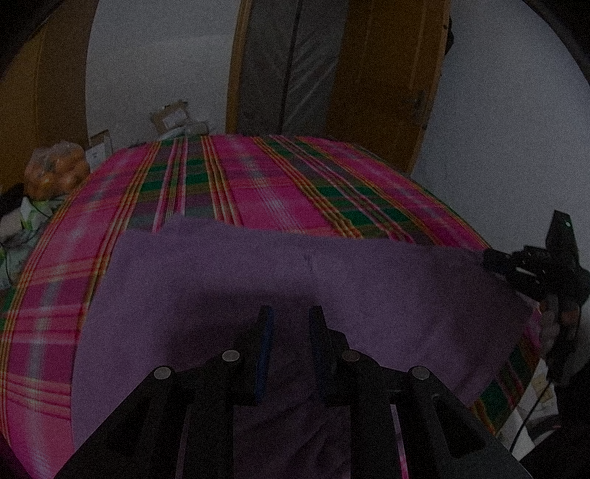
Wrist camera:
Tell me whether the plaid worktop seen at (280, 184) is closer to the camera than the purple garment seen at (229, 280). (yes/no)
no
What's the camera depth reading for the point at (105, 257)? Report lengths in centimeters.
17.8 centimetres
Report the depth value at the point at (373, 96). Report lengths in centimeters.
104.9 centimetres
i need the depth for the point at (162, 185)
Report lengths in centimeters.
29.9 centimetres
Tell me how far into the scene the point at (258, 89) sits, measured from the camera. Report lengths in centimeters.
132.7 centimetres
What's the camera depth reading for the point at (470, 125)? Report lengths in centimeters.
65.6 centimetres
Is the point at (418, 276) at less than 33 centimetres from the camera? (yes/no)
yes
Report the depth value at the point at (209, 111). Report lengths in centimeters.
111.1 centimetres
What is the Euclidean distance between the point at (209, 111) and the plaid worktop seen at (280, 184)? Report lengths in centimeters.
118.6 centimetres
